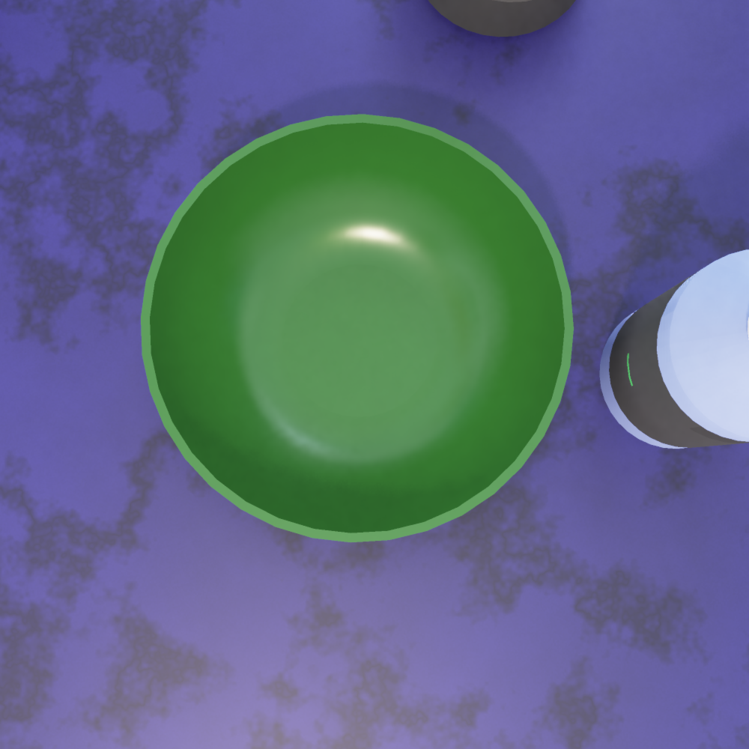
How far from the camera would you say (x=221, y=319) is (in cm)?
34.4

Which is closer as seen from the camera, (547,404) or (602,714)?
(547,404)

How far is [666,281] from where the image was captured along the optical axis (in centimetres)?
36.0

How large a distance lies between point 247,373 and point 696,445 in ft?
0.526

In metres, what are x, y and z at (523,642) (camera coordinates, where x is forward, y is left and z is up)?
(0.346, -0.055, -0.098)

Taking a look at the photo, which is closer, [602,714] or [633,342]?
[633,342]

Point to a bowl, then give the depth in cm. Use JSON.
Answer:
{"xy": [356, 328], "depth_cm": 35.4}

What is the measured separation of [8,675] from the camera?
34.5cm

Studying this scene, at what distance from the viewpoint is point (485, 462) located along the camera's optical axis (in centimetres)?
32.2

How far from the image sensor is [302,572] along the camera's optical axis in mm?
348

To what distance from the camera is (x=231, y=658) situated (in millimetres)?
345

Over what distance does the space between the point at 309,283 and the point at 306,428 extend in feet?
0.180

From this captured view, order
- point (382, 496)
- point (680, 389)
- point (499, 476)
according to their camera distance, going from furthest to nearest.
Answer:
point (382, 496) > point (499, 476) > point (680, 389)

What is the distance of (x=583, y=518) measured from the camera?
1.149ft

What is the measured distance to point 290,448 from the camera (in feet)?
1.123

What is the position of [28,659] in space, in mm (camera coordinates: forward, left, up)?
(345, 127, -104)

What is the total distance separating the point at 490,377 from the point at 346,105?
12.1 centimetres

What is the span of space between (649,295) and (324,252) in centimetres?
12.4
